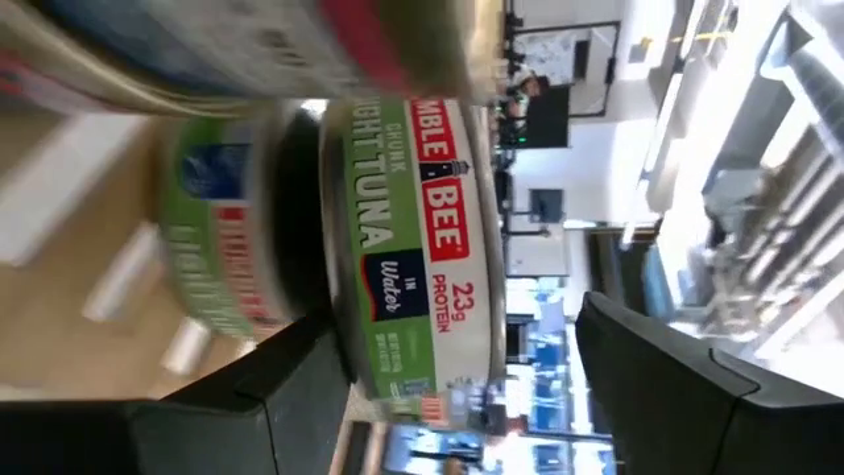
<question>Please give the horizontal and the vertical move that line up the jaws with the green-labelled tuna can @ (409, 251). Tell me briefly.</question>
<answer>Roughly 1.3 cm to the left and 2.5 cm up.</answer>
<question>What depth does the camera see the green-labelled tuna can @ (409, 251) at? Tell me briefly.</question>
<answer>8.5 cm.</answer>
